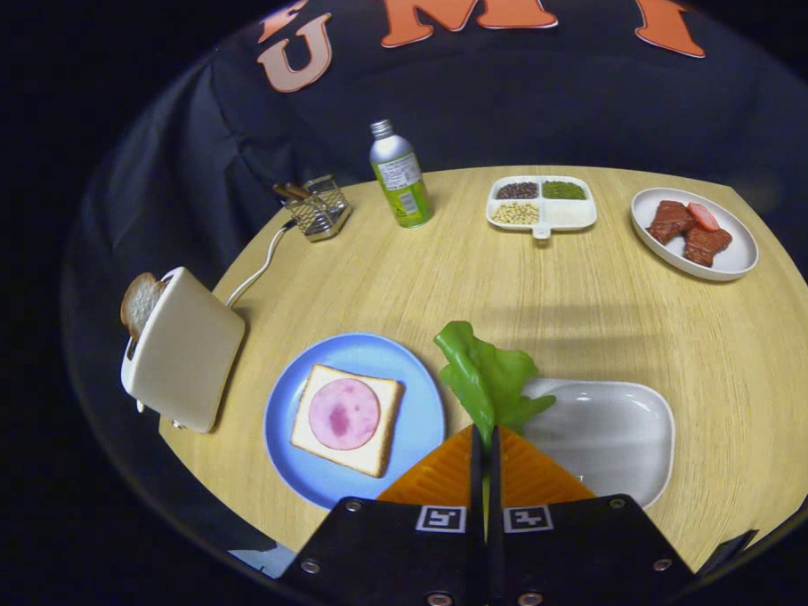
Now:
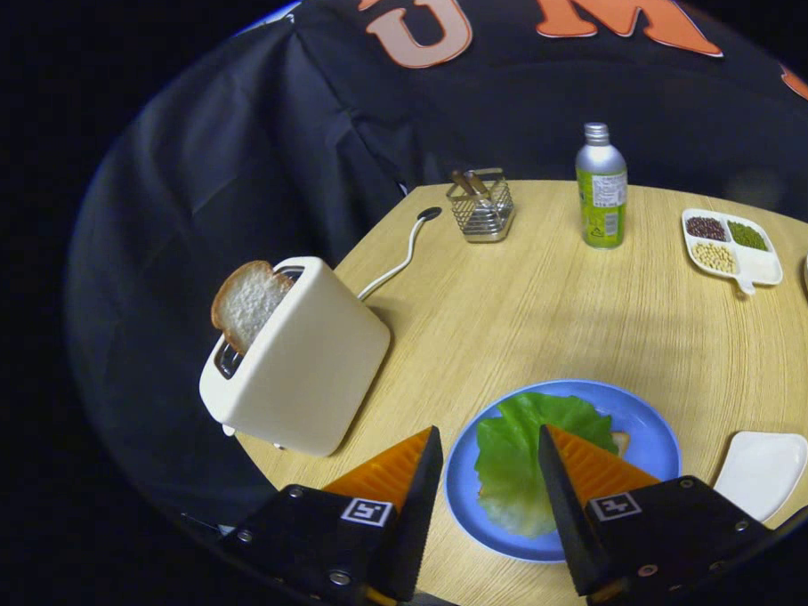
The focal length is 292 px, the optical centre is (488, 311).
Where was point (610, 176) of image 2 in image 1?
[392, 162]
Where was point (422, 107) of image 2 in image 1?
[293, 125]
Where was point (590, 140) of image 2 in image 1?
[376, 135]
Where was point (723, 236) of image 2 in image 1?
[534, 194]
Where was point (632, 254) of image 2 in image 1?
[437, 226]
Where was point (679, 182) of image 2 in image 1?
[521, 157]
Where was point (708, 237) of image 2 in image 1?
[516, 198]
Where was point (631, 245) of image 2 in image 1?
[438, 218]
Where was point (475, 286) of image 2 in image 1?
[306, 276]
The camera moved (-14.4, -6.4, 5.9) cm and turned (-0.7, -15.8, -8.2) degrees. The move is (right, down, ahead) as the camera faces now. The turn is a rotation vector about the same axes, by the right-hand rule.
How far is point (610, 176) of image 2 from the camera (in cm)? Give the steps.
Same point in image 1: (392, 162)
Lens distortion: too large to triangulate
Depth ≈ 28.7 cm
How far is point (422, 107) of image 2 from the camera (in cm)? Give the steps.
Same point in image 1: (293, 125)
Lens distortion: too large to triangulate
Depth ≈ 63.3 cm
